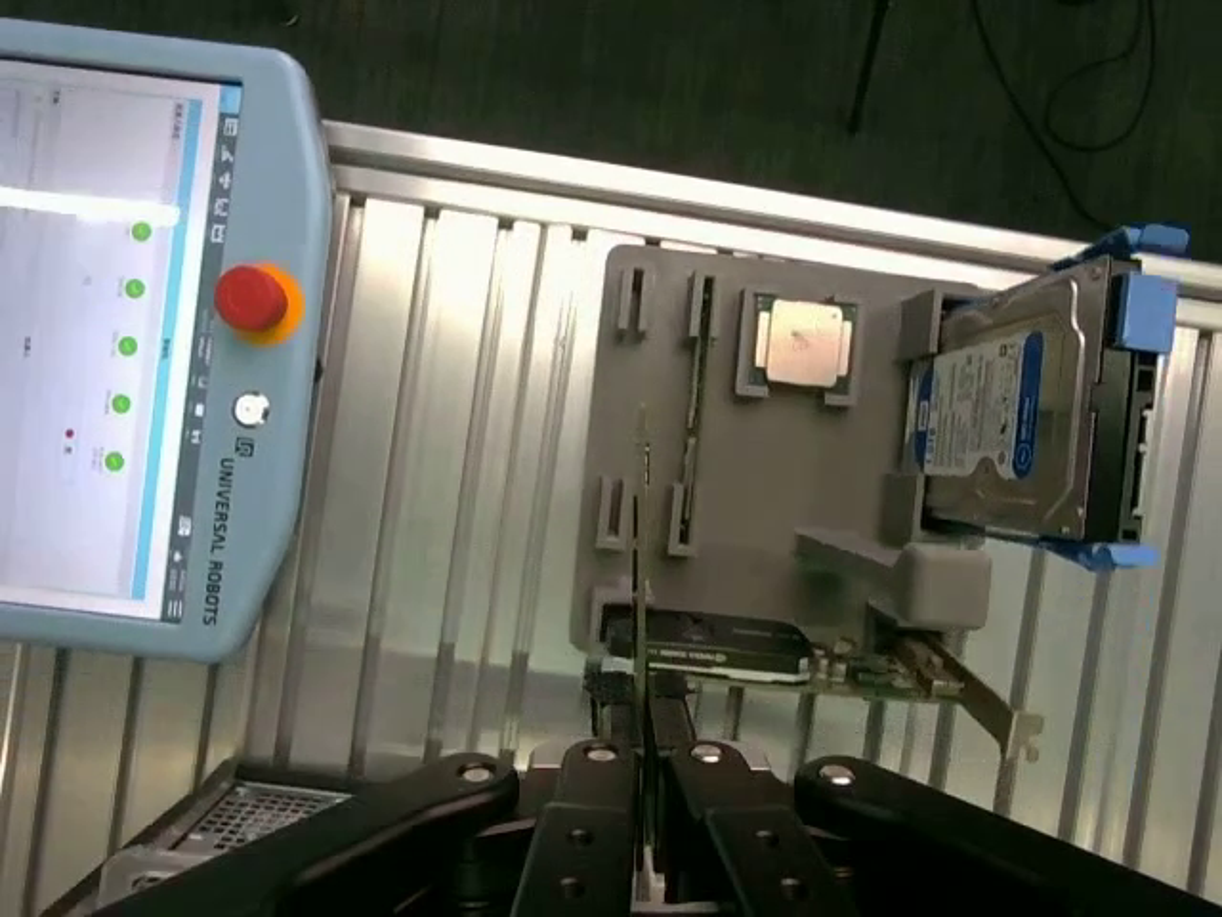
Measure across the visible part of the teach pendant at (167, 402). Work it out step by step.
Physical size ~ 29.5 cm
Edges: (167, 39), (167, 656)
Apparent size = 656 - 39 = 617 px
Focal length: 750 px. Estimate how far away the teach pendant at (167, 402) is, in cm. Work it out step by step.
Distance = focal length * physical size / apparent size = 750 * 29.5 / 617 = 35.9 cm
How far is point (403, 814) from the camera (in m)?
0.089
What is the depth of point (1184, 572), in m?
0.427
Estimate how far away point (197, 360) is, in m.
0.358
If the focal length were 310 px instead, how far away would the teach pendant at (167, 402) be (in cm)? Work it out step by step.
Distance = focal length * physical size / apparent size = 310 * 29.5 / 617 = 14.8 cm
